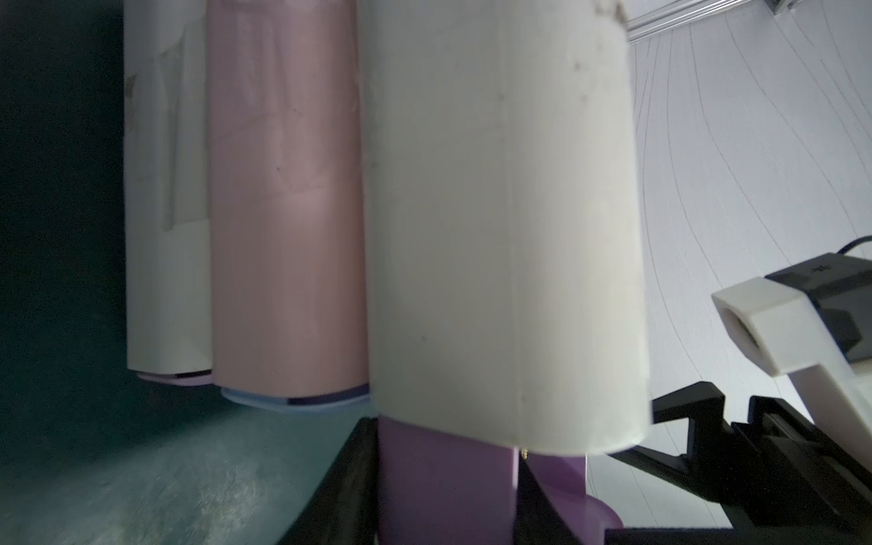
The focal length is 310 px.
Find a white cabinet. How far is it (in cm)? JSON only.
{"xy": [496, 237], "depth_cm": 5.8}
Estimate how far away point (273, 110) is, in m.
0.082
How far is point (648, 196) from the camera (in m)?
0.618
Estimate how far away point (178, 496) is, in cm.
16.3
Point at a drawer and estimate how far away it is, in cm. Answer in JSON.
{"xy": [425, 466], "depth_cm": 6.7}
